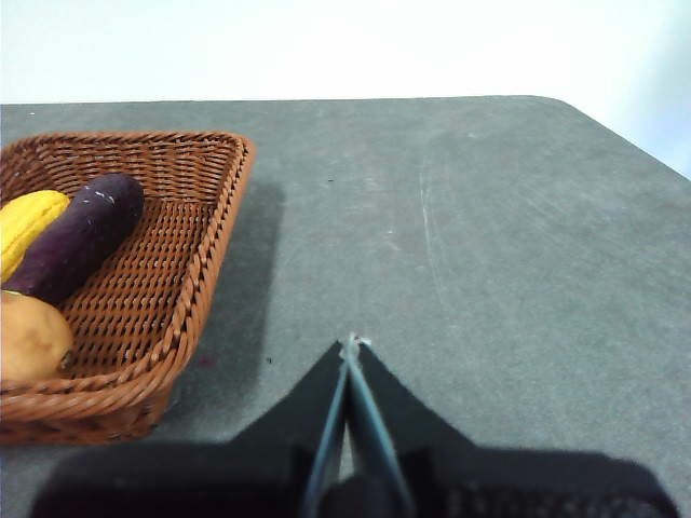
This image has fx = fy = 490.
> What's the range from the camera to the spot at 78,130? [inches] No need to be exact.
24 inches.
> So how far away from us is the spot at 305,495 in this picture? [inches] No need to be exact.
3 inches.
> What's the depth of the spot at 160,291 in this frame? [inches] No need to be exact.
13 inches.
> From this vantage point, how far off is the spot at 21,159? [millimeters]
386 millimeters.
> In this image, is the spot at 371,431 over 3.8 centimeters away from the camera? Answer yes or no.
Yes.
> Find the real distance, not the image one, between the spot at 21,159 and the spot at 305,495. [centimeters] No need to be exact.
42 centimeters.
